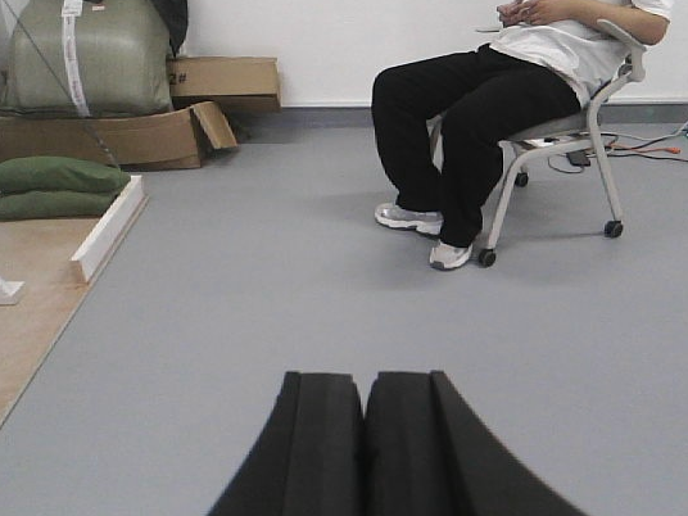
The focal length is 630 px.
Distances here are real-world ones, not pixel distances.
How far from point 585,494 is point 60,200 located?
188.8cm

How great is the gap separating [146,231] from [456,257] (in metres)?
1.058

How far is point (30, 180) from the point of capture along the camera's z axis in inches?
87.88

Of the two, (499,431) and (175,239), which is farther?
(175,239)

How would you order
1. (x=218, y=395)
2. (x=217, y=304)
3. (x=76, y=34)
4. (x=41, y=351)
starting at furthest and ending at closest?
(x=76, y=34)
(x=217, y=304)
(x=41, y=351)
(x=218, y=395)

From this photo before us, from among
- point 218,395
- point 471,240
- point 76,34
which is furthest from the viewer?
point 76,34

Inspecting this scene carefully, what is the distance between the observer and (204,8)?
2.923 m

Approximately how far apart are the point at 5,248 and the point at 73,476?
1082 mm

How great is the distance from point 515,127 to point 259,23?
1654 millimetres

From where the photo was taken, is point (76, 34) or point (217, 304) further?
point (76, 34)

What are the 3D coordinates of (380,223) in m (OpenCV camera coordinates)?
(0.129, -0.120, 2.244)

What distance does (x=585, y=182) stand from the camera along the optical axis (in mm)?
2539

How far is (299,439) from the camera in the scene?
10.5cm

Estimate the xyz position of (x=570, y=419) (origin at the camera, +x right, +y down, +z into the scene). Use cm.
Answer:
(49.2, 35.1, 138.0)

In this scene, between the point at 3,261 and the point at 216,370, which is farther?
the point at 3,261

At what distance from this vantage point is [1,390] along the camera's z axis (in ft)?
4.861

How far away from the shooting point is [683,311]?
5.696ft

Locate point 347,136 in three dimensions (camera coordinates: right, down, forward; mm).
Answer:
(15, -591, 3091)

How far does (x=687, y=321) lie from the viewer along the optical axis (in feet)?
5.556

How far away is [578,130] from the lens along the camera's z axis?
1.908m

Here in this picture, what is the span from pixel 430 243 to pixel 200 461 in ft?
3.579

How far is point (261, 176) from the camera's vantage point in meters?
2.647

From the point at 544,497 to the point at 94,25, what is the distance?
110.27 inches
